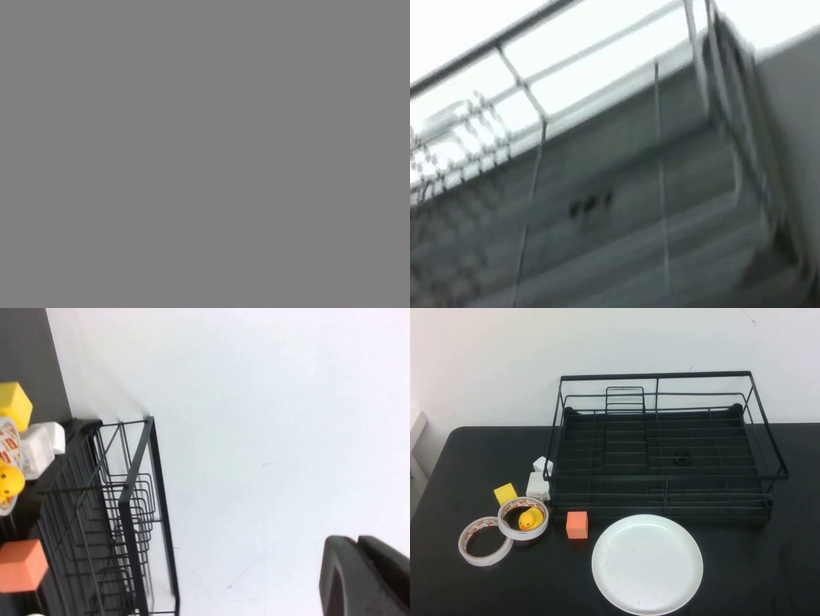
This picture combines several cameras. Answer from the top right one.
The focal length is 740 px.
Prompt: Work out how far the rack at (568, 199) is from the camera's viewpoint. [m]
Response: Maybe 0.393 m.

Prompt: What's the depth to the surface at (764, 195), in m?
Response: It's roughly 0.439 m from the lens.

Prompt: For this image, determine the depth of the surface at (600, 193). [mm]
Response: The depth is 572 mm.

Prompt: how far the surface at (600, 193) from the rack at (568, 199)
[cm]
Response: 18.0 cm

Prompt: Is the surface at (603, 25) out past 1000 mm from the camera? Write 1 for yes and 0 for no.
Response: 0

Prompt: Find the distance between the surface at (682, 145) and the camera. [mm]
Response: About 380 mm.

